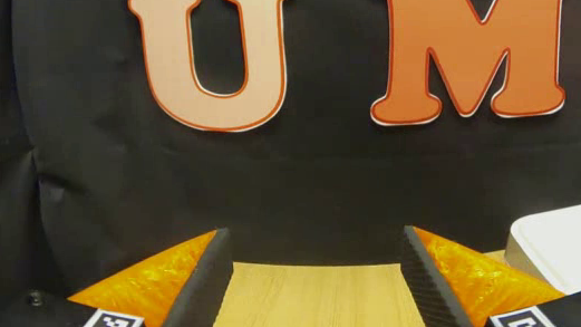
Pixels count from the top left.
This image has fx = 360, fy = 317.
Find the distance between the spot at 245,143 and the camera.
I'd say 0.619 metres.
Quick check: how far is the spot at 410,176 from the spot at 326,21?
About 0.321 metres apart.
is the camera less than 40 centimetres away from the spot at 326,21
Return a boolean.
false
